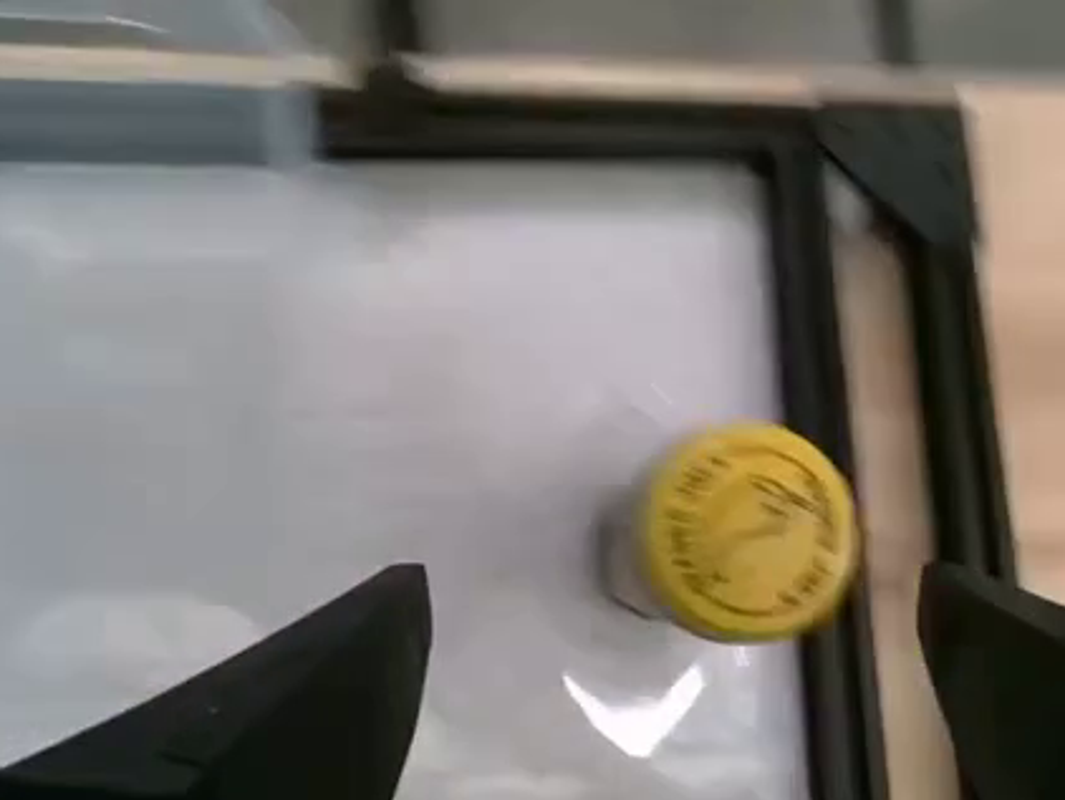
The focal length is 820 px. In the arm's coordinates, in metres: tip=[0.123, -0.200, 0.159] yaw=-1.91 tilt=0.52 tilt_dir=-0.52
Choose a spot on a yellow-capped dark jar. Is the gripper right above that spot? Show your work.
Yellow-capped dark jar: pixel (743, 533)
Where the gripper would land: (582, 591)
Offset right in the image ≈ 0.025 m
Offset up in the image ≈ 0.012 m
Image right, in the arm's axes = (cos(yaw), sin(yaw)) = (cos(-1.91), sin(-1.91)) = (-0.333, -0.943)
Image up, in the arm's axes = (-sin(yaw), cos(yaw)) = (0.943, -0.333)
Move = offset right × image right + offset up × image up = 0.025 × (-0.333, -0.943) + 0.012 × (0.943, -0.333) = (0.003, -0.028) m
New position = tip + move = (0.123, -0.200) + (0.003, -0.028) = (0.126, -0.228) m
Distance to move = √(0.003² + (-0.028)²) = 0.028 m
Lined up (within 0.02 m)? 0.028 ≥ 0.02, so no
